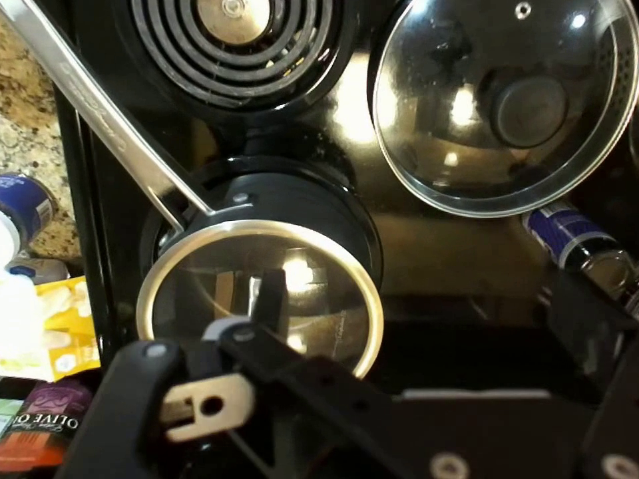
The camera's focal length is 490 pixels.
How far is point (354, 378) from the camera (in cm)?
9.0
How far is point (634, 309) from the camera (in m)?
0.483
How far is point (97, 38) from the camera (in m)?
0.377
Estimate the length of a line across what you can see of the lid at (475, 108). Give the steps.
Physical size ~ 20.9 cm
Endpoints: (373, 108), (632, 108)
Size in the image = 632 - 373 = 259 px
